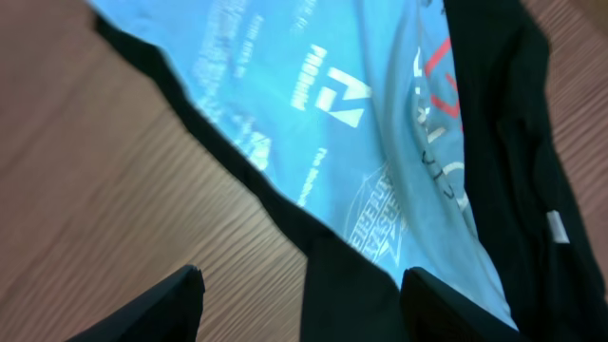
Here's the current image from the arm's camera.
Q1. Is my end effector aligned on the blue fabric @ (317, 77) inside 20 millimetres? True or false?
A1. False

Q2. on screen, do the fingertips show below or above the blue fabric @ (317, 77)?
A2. Below

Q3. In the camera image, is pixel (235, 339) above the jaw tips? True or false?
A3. False

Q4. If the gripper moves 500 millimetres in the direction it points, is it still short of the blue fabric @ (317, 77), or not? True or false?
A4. False

